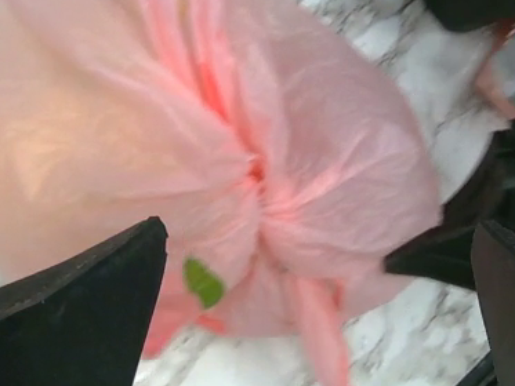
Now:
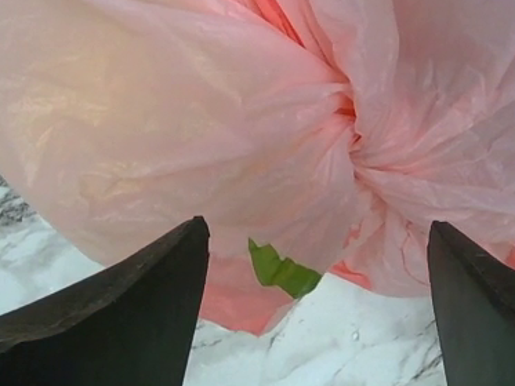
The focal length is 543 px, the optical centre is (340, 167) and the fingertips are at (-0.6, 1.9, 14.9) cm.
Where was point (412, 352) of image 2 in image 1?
out of view
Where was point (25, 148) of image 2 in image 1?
[30, 173]
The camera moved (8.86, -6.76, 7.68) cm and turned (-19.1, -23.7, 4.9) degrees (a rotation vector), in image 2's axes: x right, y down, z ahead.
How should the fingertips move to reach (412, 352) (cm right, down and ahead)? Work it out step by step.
Match in image 1: out of view, so can't triangulate
Estimated depth ≈ 33.4 cm
Right of the camera = (x - centre x) × depth / focal length = (412 - 340) × 33.4 / 543 = 4.4 cm
Down from the camera = (y - centre y) × depth / focal length = (352 - 167) × 33.4 / 543 = 11.4 cm
Offset = (right, down, depth) - fingertips = (4.4, 11.4, 33.4) - (-0.6, 1.9, 14.9) = (5.0, 9.5, 18.5) cm
Between the fingers? no
